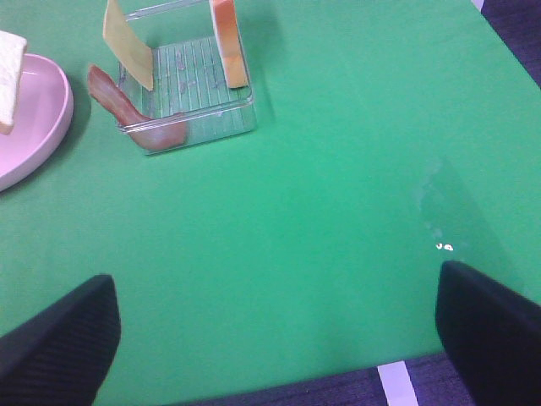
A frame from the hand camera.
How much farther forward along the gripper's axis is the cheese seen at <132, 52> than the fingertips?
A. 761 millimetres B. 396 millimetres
B
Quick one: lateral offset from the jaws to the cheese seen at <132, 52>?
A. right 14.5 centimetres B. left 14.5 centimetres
B
